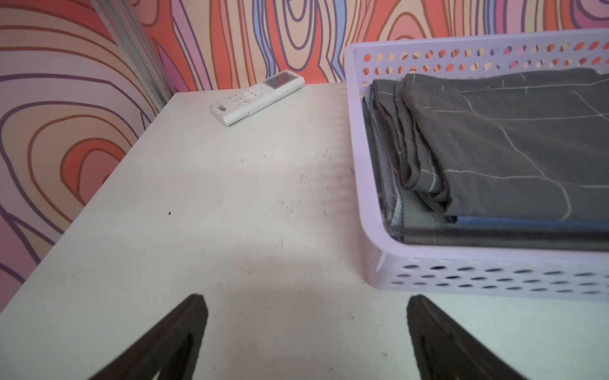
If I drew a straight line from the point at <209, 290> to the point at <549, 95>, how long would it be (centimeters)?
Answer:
37.4
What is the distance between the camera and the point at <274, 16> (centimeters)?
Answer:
35.0
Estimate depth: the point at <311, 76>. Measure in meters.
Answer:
0.408
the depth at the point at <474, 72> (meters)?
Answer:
0.267
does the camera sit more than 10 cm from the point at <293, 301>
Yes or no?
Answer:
yes
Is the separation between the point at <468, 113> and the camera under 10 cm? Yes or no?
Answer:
no
